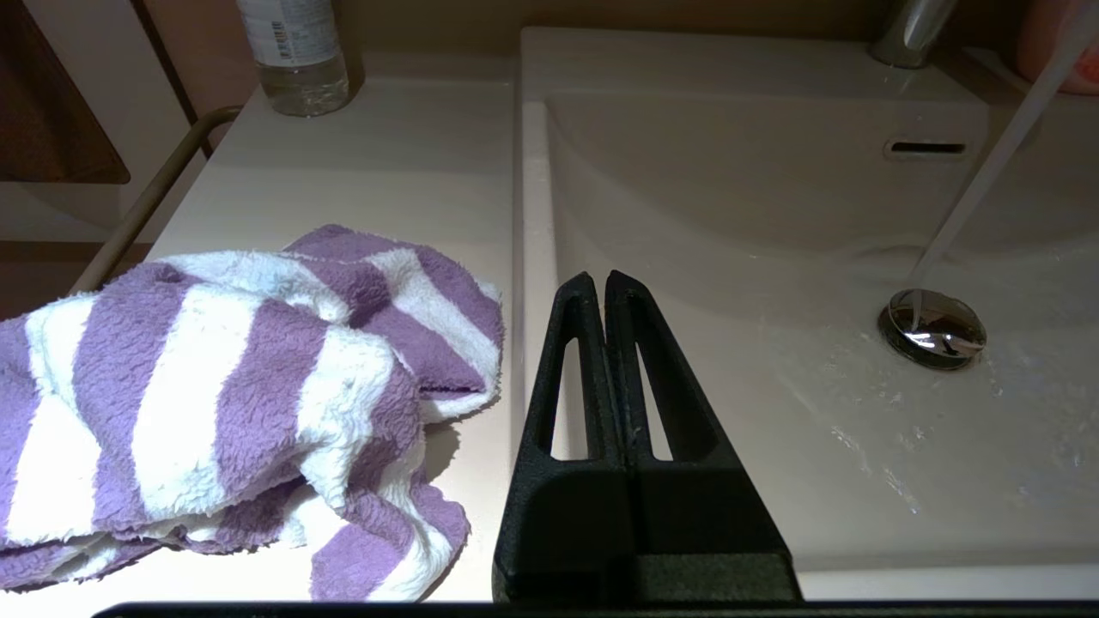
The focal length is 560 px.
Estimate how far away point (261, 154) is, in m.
0.402
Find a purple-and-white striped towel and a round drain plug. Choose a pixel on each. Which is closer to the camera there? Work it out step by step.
Purple-and-white striped towel: at (233, 395), depth ~ 17.8 cm
Round drain plug: at (933, 328), depth ~ 37.7 cm
Compare the depths: 17.8 < 37.7
Answer: purple-and-white striped towel
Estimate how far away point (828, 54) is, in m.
0.454
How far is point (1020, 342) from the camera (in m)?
0.389
